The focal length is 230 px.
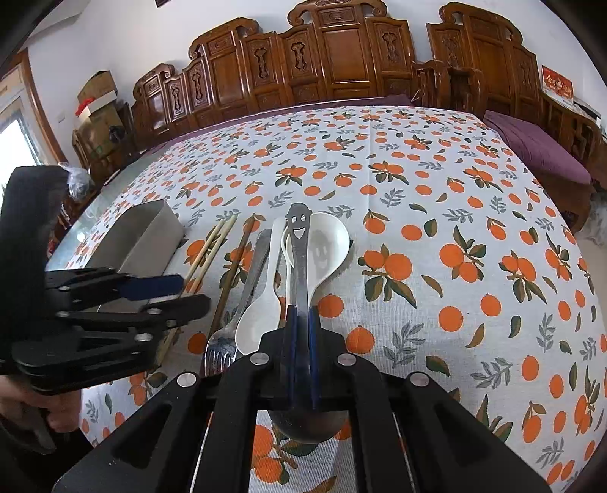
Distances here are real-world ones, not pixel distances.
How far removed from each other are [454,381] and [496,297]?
0.08 metres

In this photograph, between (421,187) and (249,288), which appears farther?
(421,187)

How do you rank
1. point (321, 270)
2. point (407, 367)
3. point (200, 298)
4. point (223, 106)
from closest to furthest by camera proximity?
point (407, 367), point (200, 298), point (321, 270), point (223, 106)

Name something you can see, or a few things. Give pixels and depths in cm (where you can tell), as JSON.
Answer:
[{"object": "smiley-face handle", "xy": [300, 243], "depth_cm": 16.7}, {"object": "orange-print cloth", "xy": [455, 235], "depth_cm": 19.5}, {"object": "purple cushion", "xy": [539, 152]}]

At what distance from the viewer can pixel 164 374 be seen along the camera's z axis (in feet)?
0.54

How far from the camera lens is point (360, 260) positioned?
20.2cm

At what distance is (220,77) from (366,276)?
153.3 cm

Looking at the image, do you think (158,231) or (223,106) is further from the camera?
(223,106)

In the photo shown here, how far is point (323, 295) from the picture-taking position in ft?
0.62

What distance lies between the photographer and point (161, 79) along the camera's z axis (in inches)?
44.03

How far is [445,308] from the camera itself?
0.15m

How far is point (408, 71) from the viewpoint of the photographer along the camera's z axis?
2.611 ft

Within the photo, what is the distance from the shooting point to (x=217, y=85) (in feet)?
3.63

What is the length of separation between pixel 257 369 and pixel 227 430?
2.8 cm

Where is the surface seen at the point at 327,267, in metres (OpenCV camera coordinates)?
(0.020, 0.010, 0.191)

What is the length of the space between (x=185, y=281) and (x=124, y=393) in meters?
0.15

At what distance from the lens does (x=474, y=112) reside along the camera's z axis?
18.39 inches

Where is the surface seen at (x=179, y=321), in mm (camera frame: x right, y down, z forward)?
(-80, 42, 133)
